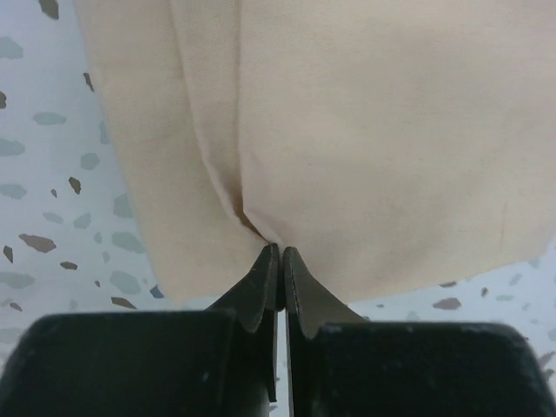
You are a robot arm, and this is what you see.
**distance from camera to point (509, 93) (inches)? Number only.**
6.9

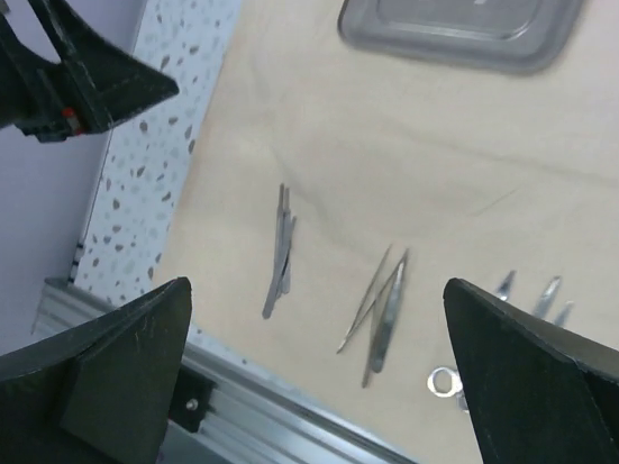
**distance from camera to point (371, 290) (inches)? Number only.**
18.1

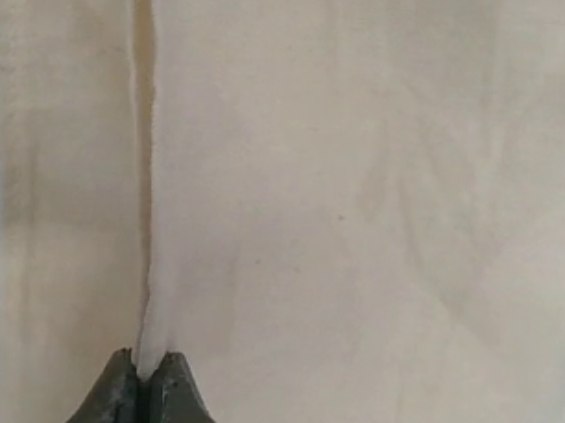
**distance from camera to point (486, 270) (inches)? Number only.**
8.1

